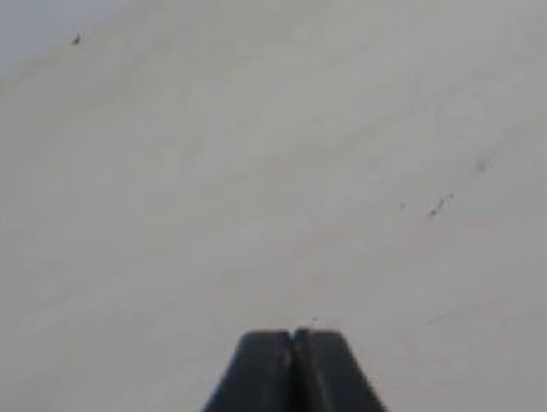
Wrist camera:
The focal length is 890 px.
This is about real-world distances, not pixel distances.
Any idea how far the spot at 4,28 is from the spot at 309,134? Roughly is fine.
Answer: Around 0.34 m
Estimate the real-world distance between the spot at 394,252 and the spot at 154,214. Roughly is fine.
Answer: Around 0.16 m
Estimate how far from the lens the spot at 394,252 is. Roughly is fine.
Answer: Around 0.37 m
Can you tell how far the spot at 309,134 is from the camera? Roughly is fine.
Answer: Around 0.45 m
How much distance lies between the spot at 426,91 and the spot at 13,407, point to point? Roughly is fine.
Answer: Around 0.25 m
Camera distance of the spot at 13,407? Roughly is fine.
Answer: Around 0.42 m
